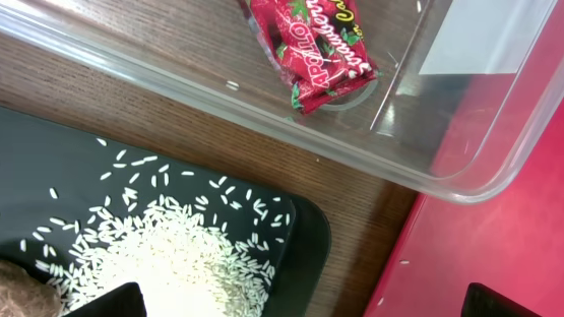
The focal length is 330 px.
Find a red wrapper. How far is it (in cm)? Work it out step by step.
Pixel: (309, 32)
Endpoints: (270, 60), (358, 17)
Size in pixels = sqrt((358 - 270)^2 + (60 - 17)^2) = 98 px
Real size: about 4.6 cm
Depth = focal length * real size / size in pixels = 330 * 4.6 / 98 = 15.5 cm
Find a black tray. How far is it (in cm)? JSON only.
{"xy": [54, 156], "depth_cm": 16.4}
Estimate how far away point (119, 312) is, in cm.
8.3
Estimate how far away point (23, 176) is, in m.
0.16
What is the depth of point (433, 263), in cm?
23.2
